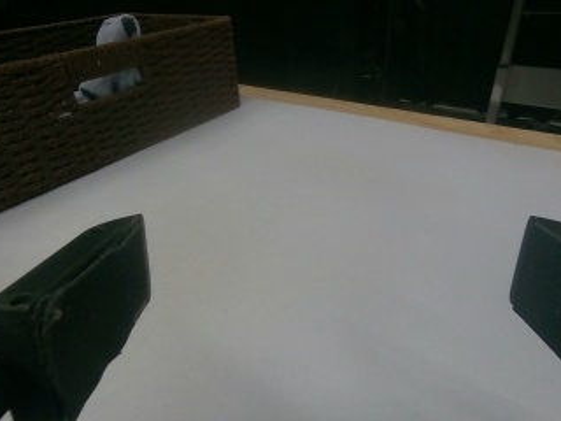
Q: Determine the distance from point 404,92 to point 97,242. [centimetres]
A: 208.9 cm
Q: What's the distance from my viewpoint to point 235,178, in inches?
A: 15.0 in
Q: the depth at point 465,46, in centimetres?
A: 173.2 cm
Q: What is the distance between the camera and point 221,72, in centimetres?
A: 51.1 cm
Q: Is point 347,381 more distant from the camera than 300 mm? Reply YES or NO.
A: NO
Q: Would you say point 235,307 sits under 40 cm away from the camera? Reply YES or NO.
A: YES
